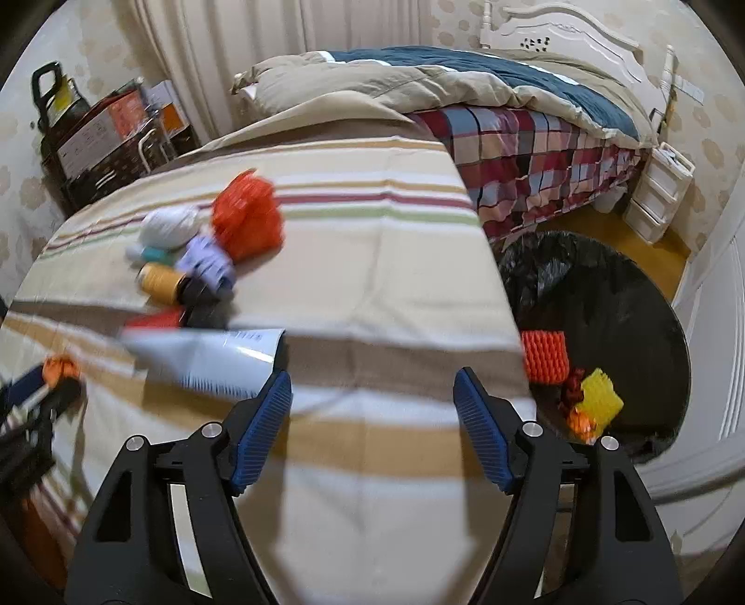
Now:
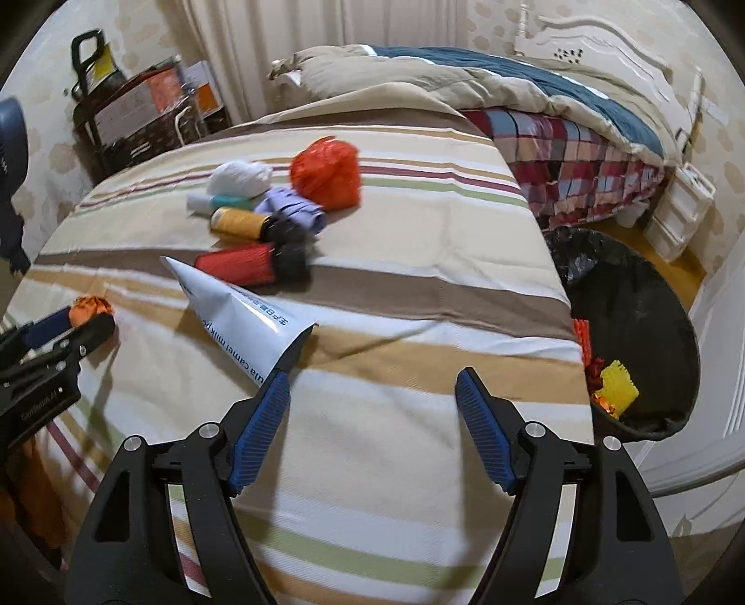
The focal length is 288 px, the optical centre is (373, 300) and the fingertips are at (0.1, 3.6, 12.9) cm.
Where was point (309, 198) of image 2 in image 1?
[224, 248]
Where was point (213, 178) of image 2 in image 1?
[142, 229]
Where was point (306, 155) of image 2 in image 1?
[222, 198]
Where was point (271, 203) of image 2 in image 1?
[191, 257]
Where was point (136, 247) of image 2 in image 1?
[87, 302]
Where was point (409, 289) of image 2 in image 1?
[321, 352]
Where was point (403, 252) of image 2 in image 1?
[320, 304]
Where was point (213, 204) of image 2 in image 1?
[144, 257]
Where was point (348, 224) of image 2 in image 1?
[266, 272]
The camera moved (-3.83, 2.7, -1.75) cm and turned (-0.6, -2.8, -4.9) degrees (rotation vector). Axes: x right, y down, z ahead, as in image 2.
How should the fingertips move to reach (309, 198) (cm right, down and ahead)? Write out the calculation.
In image 1: (224, 248)
Lens distortion: too large to triangulate
Depth by eye ~ 18.5 cm
Right of the camera ~ -4.4 cm
Down from the camera ~ -7.0 cm
From the fingertips = (right, down, depth) - fingertips = (-4.4, -7.0, 18.5) - (0.1, 3.6, 12.9) = (-4.5, -10.6, 5.6) cm
Between the fingers? no
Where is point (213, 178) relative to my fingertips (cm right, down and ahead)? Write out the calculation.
In image 1: (142, 229)
Lens distortion: too large to triangulate
Depth by eye ~ 19.4 cm
Right of the camera ~ -13.1 cm
Down from the camera ~ -10.0 cm
From the fingertips = (right, down, depth) - fingertips = (-13.1, -10.0, 19.4) - (0.1, 3.6, 12.9) = (-13.2, -13.6, 6.5) cm
Between the fingers? no
